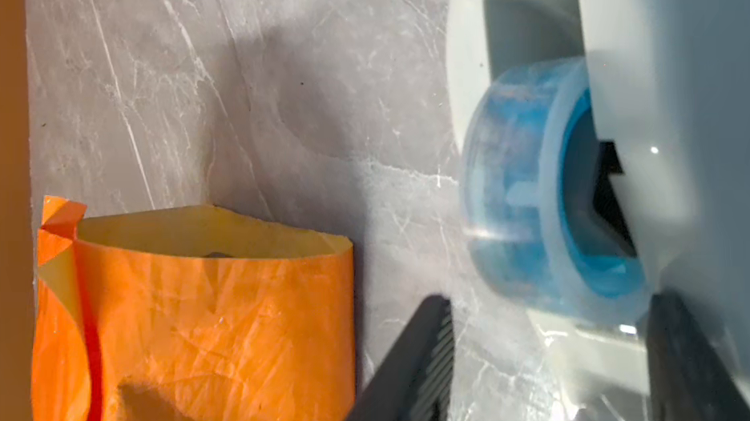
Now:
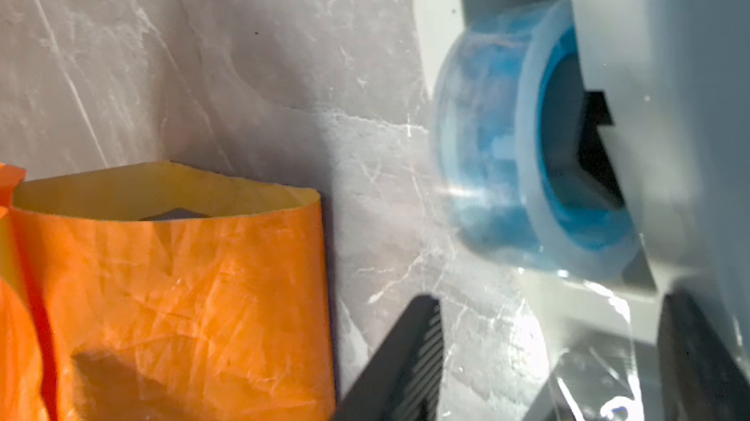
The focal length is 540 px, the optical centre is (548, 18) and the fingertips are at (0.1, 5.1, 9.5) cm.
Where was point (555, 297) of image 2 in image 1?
[573, 347]
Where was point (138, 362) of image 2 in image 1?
[177, 398]
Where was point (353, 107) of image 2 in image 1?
[387, 157]
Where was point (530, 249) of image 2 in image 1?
[548, 291]
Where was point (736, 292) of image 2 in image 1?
[747, 344]
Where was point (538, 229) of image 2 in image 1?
[556, 273]
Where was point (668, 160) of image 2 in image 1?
[675, 206]
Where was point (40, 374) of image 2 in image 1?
[88, 403]
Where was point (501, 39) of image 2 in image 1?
[528, 91]
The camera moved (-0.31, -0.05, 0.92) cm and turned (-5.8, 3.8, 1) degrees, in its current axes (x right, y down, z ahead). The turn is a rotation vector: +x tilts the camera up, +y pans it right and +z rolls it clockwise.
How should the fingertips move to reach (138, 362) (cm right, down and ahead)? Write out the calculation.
Same point in image 1: (177, 398)
Lens distortion: small
Without the rotation = (177, 398) rotated by (5.8, -3.8, -1) degrees = (155, 343)
Parallax in y = 343 - 362 = -19 px
Pixels from centre = 343 - 18 = 325 px
Depth = (focal length * move down - pixels from centre * move ahead) / parallax = (540 * (-0.05) - 325 * 0.92) / (-19) = (-27 - 299) / (-19) = -326 / (-19) = 17.2 cm
Right of the camera ≈ -13.1 cm
Down from the camera ≈ 10.3 cm
From the fingertips = (right, down, depth) - fingertips = (-13.1, 10.3, 17.2) - (0.1, 5.1, 9.5) = (-13.2, 5.2, 7.7) cm
Between the fingers? no
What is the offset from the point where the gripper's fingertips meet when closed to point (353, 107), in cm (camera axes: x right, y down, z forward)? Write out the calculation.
Same point in image 1: (387, 157)
Lens distortion: small
Without the rotation = (387, 157) rotated by (5.8, -3.8, -1) degrees = (353, 105)
Parallax in y = 105 - 107 = -2 px, too small to triangulate
Depth by eye ≈ 20.0 cm
Right of the camera ≈ -7.2 cm
Down from the camera ≈ 3.1 cm
From the fingertips = (right, down, depth) - fingertips = (-7.2, 3.1, 20.0) - (0.1, 5.1, 9.5) = (-7.3, -2.0, 10.5) cm
Between the fingers? no
